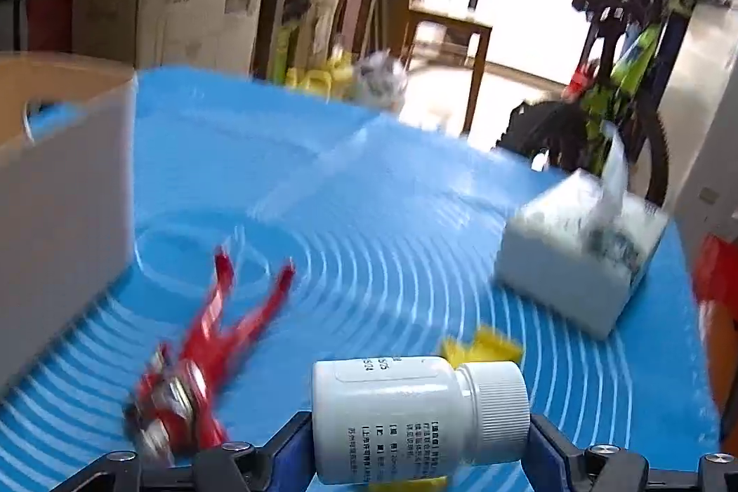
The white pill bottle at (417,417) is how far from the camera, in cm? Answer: 12.3 centimetres
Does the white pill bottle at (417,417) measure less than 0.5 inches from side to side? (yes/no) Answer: no
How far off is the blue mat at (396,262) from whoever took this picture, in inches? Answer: 13.7 inches
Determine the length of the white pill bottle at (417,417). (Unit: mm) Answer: 54 millimetres
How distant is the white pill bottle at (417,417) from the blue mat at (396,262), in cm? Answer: 23.2 centimetres
